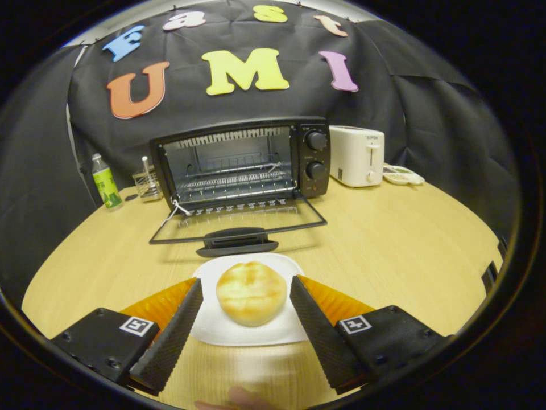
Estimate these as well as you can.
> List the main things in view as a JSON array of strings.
["toaster oven", "toaster", "bottle", "bun", "plate", "table", "colourful letters", "curtain", "gripper fingers"]
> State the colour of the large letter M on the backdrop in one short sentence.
The letter M is yellow.
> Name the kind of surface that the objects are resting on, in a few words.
A light wooden table
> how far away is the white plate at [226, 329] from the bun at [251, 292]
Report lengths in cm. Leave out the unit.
5.5
